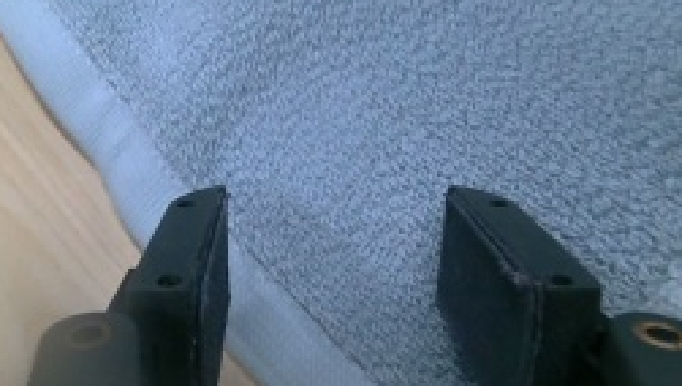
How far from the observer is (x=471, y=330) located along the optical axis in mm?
88

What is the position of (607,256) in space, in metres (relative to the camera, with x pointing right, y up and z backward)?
(0.045, -0.011, -0.106)

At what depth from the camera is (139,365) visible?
0.062 meters

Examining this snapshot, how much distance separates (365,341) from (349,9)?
9.5cm

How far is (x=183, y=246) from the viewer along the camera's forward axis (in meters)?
0.079

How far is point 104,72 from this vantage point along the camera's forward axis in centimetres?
15.3

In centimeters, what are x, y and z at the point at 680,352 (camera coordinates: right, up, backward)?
(3.6, -1.7, -6.7)

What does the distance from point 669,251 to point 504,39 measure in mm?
67

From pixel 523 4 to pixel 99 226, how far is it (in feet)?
0.391

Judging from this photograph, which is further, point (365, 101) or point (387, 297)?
point (365, 101)

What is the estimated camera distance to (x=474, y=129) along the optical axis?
0.132 meters

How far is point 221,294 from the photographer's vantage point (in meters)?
0.087

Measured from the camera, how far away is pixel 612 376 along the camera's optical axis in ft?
0.222

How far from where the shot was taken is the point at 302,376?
0.096 metres

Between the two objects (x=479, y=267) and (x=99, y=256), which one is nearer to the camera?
(x=479, y=267)

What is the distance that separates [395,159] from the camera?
12.6 centimetres

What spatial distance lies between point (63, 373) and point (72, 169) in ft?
0.326

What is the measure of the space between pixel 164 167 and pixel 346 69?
0.165 feet

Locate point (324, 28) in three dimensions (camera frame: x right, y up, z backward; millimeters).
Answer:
(-5, 43, -154)

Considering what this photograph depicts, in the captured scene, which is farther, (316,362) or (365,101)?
(365,101)
